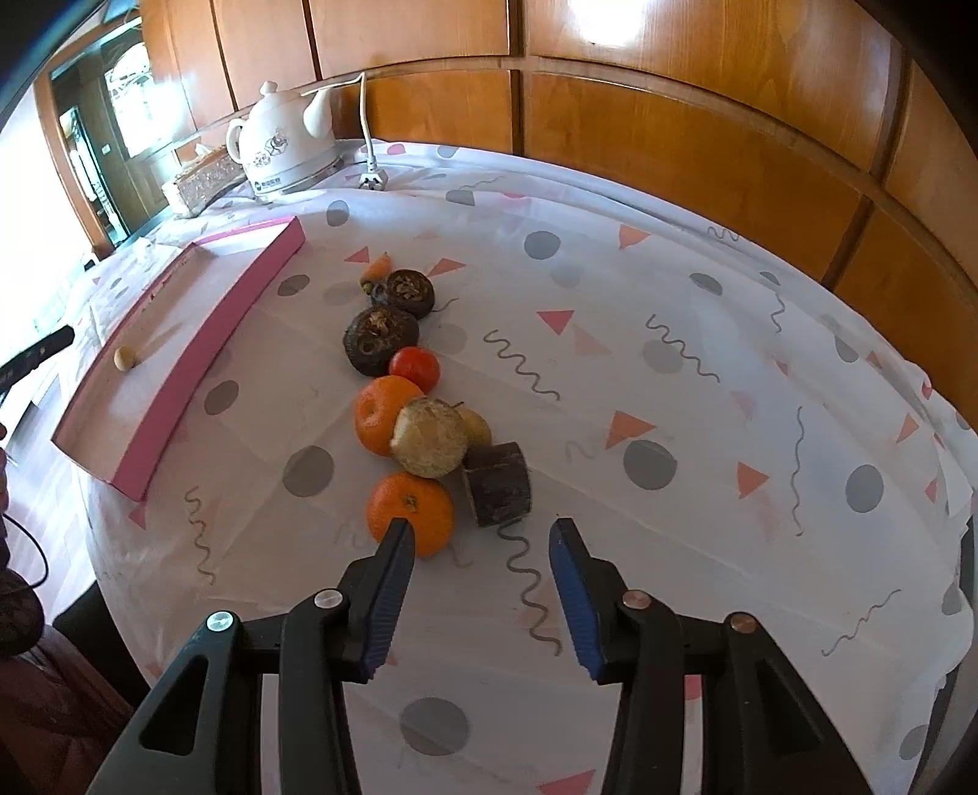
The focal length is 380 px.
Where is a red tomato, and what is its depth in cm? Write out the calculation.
Pixel: (416, 369)
Endpoints: (395, 354), (439, 378)
Span in the image = √((439 - 395)² + (378 - 354)²) = 50 px
Physical span ≈ 2.9 cm
Depth = focal length × physical span / span in the image = 380 × 2.9 / 50 = 22.0 cm
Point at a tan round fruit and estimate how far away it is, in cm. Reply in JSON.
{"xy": [430, 436], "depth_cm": 15.4}
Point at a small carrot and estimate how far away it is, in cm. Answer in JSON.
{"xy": [376, 269], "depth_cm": 26.5}
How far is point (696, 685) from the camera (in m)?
0.131
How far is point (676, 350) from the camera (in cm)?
23.8
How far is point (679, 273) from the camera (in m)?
0.254
